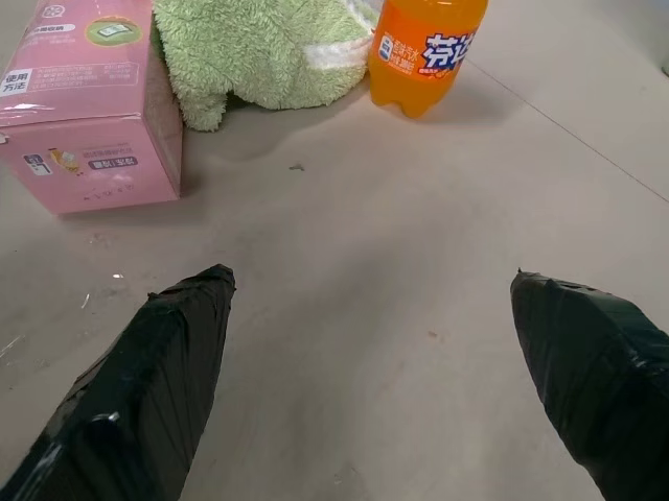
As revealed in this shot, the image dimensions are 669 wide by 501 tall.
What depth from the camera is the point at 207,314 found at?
0.08 metres

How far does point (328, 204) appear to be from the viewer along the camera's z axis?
224 millimetres

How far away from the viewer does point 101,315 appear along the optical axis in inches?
6.67

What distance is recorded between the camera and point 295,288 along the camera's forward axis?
19.0cm

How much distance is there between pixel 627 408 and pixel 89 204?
8.30 inches

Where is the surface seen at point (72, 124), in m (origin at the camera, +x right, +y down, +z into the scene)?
(-0.102, -0.051, 0.160)

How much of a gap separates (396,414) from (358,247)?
0.08m

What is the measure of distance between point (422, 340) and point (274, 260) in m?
0.08

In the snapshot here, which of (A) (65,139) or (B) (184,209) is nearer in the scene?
(A) (65,139)

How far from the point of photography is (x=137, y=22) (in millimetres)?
198

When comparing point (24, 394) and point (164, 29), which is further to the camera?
point (164, 29)

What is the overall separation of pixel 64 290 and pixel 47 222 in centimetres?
3.9

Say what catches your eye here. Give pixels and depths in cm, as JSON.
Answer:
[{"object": "bottle", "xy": [428, 51], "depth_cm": 23.5}]

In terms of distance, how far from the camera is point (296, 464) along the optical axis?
0.491 ft

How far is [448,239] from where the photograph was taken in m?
0.22

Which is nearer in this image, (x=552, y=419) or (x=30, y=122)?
(x=552, y=419)

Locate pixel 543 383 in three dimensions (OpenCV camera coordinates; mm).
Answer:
(45, 28, 86)

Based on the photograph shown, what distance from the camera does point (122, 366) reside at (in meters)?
0.06
